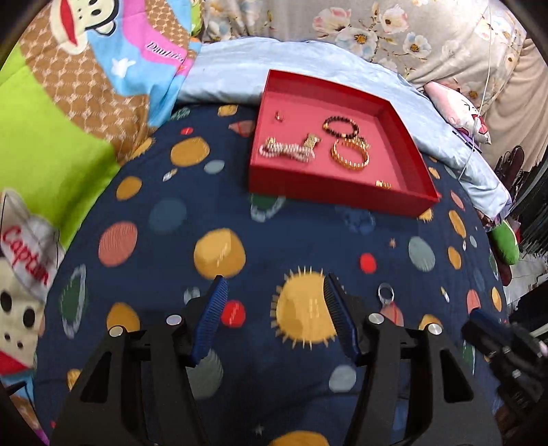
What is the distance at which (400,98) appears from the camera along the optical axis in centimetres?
61.0

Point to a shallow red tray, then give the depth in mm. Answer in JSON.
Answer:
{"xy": [337, 197], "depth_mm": 221}

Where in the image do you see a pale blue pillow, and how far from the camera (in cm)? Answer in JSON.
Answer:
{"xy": [233, 75], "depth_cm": 36.7}

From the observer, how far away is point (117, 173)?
22.2 cm

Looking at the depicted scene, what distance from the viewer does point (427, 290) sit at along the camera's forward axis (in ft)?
0.610

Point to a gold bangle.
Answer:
[349, 158]

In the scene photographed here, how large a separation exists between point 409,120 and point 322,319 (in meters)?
0.560

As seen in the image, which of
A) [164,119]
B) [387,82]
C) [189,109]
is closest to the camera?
[164,119]

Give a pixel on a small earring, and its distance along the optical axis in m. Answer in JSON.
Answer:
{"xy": [279, 117], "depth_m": 0.298}

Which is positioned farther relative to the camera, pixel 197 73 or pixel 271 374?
pixel 197 73

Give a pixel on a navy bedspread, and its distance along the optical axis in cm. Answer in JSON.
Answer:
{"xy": [274, 233], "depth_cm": 20.1}

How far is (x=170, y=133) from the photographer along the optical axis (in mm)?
282

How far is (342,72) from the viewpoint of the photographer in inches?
23.16

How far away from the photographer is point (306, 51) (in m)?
0.722

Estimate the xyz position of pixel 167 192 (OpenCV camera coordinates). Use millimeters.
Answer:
(-119, -34, 212)

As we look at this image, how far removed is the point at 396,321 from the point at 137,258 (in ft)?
0.823

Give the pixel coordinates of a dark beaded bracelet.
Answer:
[340, 127]

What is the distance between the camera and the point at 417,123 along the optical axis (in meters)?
0.446

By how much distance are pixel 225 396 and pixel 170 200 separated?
0.191 m

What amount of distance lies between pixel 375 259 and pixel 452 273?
13.9 cm

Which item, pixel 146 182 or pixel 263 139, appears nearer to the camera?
pixel 146 182

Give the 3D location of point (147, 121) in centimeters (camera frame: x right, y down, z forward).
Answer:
(-20.3, -16.2, 26.3)

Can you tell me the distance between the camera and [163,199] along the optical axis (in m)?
0.205
